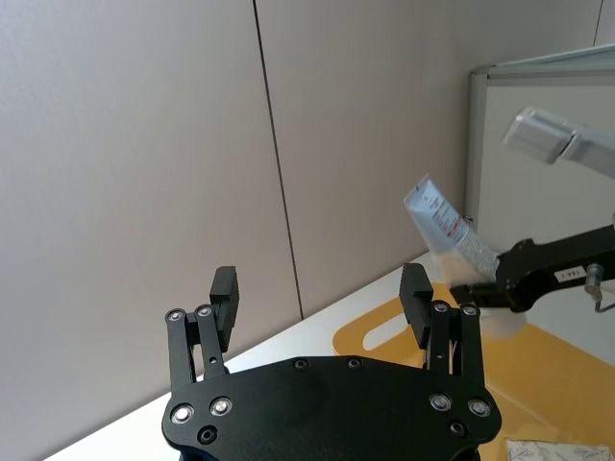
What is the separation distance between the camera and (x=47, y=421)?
441 mm

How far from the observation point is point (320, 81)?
52.5 centimetres

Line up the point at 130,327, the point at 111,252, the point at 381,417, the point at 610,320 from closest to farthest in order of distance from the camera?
the point at 381,417
the point at 111,252
the point at 130,327
the point at 610,320

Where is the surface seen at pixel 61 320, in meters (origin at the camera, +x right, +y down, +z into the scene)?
(-0.274, 0.099, 0.420)

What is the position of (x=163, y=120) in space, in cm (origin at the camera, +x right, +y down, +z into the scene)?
(-16.1, -12.6, 42.5)

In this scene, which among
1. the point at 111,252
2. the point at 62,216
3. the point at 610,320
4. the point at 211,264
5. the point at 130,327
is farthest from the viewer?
the point at 610,320

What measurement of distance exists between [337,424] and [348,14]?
0.539 meters

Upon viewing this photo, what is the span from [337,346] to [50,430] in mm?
358

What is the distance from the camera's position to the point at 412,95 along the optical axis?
0.627 metres

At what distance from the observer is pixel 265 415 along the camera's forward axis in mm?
106

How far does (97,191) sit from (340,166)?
34.7cm

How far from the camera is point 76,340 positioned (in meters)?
0.436

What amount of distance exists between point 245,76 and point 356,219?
315 millimetres

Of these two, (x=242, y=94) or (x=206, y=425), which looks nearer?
(x=206, y=425)

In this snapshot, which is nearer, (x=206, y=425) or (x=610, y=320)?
(x=206, y=425)

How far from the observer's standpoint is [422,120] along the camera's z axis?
66.1 cm

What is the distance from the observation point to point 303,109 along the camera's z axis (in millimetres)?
527

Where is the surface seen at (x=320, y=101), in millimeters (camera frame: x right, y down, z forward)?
(20, -185, 537)

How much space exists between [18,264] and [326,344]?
17.05 inches

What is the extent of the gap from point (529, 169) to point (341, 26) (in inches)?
15.97

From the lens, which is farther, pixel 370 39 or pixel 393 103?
pixel 393 103

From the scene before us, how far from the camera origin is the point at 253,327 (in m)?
0.615

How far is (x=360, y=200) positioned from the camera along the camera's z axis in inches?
25.96
